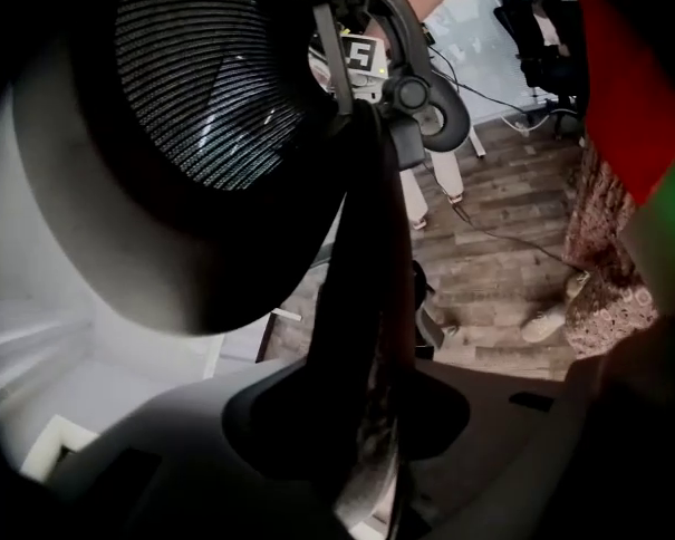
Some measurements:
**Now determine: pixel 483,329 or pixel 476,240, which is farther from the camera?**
pixel 476,240

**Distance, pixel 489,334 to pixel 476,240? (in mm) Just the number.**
538

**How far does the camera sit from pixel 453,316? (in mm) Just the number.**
761

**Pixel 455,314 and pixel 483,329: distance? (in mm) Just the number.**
165

